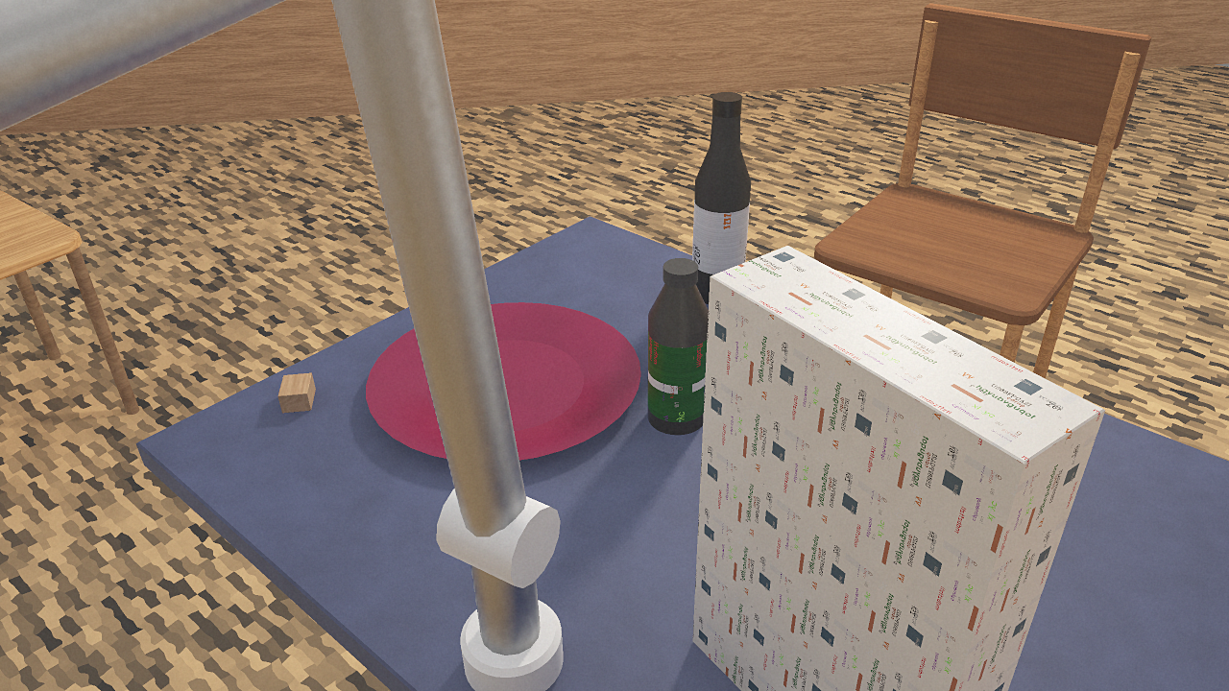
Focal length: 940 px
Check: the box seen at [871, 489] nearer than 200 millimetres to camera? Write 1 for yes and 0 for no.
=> 0
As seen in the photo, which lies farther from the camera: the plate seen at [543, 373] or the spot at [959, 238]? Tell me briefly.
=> It would be the spot at [959, 238].
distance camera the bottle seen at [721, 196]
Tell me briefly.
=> That's 985 millimetres.
